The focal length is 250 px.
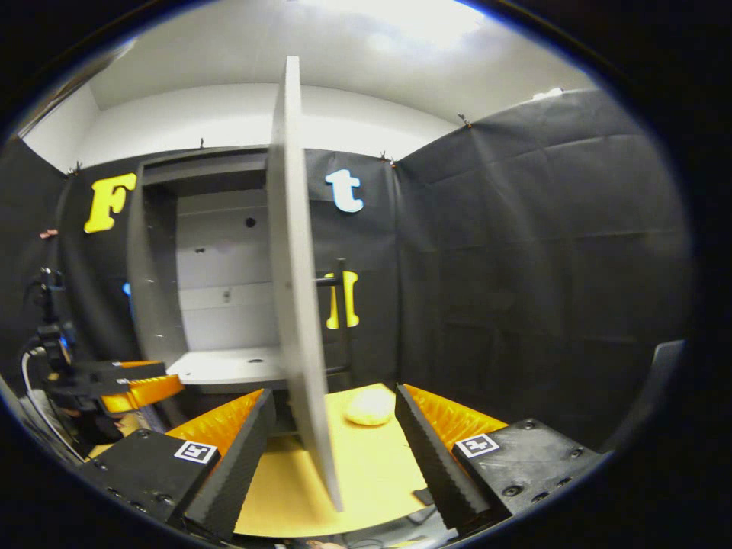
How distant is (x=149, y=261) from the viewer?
443mm

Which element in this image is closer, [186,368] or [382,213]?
[186,368]

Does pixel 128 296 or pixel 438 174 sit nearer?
pixel 128 296

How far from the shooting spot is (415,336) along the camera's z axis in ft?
3.775

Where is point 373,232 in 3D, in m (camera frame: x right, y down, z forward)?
(0.040, -0.241, 1.212)

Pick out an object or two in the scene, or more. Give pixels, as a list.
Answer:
- door (296, 305)
- yellow counter (366, 465)

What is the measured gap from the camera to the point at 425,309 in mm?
1131

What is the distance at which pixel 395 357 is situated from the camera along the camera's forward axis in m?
1.178

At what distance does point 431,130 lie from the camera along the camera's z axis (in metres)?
1.936

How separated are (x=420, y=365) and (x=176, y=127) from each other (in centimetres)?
210.5

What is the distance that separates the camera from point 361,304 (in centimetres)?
112.2

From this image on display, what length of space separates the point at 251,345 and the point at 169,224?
536 mm

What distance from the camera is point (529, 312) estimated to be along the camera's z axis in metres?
0.698

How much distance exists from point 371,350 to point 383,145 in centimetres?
151.4

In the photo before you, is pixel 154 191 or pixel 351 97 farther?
pixel 351 97

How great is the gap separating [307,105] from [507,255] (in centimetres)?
169.8

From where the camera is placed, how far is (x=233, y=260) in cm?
70.1

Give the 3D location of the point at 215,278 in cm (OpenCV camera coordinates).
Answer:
(-47.7, 1.3, 67.1)
